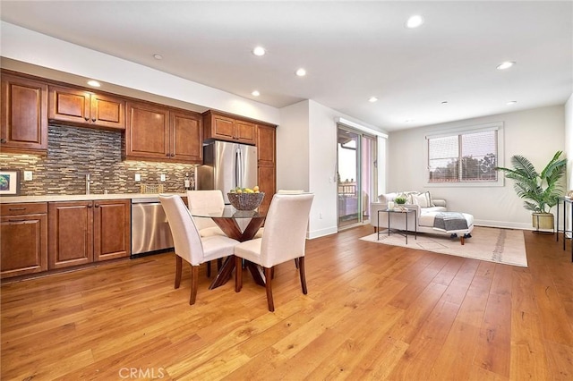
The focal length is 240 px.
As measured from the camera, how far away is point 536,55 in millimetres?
2887

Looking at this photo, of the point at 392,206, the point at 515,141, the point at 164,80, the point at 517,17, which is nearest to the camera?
the point at 517,17

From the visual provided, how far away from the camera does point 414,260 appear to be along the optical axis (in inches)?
122

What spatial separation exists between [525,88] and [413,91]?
180cm

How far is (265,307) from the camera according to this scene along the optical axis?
1.94m

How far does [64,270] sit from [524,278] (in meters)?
5.00

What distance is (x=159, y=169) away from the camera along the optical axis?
3912mm

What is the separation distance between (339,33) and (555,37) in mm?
2275

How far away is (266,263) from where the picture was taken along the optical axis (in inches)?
75.3

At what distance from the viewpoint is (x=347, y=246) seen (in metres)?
3.84

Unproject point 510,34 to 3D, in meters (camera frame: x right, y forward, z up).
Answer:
(2.31, 2.45, 1.61)

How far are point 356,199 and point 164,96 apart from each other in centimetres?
457

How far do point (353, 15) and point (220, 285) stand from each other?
9.31ft

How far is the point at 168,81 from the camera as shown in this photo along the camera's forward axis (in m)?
3.34

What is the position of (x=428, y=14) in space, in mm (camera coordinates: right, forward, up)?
(1281, 2146, 1588)

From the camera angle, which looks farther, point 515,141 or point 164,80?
point 515,141

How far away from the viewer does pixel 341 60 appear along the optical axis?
2.98 metres

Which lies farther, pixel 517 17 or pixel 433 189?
pixel 433 189

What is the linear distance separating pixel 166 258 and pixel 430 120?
6373 millimetres

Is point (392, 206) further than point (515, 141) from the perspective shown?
No

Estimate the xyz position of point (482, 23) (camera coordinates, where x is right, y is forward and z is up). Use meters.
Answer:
(1.88, 2.29, 1.60)

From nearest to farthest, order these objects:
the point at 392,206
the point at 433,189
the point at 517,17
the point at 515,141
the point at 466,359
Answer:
the point at 466,359, the point at 517,17, the point at 392,206, the point at 515,141, the point at 433,189

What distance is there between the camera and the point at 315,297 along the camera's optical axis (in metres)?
2.11
